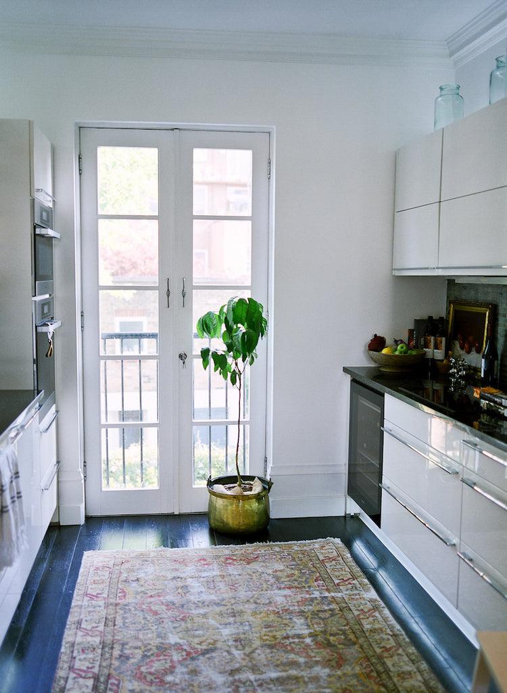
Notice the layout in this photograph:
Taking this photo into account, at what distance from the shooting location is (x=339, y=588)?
2920mm

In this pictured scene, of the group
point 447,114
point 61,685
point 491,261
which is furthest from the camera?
point 447,114

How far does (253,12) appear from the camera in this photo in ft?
10.4

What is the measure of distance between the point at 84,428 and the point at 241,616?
158cm

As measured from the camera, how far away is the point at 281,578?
3021 mm

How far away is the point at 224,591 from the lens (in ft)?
9.49

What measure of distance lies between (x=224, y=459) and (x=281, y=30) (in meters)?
2.46

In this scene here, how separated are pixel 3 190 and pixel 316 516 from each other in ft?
8.21

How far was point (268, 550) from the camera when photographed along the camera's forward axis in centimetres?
334

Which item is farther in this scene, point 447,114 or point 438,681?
point 447,114

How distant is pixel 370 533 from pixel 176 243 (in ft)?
6.53

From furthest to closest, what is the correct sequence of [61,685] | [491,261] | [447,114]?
1. [447,114]
2. [491,261]
3. [61,685]

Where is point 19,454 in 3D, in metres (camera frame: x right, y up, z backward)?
(-0.94, -0.43, -2.56)

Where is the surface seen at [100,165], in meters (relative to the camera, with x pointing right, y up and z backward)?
(-0.87, 1.03, -3.60)

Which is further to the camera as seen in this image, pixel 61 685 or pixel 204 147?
pixel 204 147

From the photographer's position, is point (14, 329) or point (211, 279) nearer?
point (14, 329)

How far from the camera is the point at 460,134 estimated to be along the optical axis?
9.79 ft

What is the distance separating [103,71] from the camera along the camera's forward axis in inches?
136

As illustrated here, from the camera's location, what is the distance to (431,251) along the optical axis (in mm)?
3289

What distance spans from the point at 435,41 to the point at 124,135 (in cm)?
182

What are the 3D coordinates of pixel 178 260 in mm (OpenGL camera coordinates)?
(-434, 501, -3688)

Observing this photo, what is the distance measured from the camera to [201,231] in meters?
3.69

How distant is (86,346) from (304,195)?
1537 millimetres
